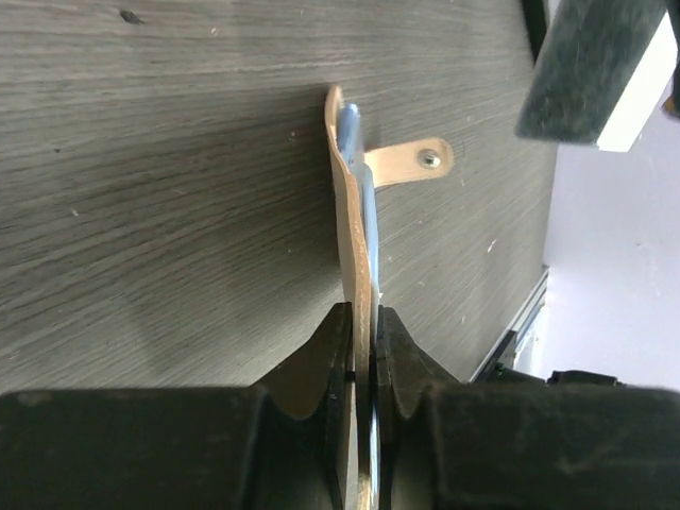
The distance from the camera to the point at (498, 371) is 56 centimeters.
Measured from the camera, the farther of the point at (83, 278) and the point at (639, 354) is the point at (639, 354).
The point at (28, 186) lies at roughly 13 centimeters from the camera.
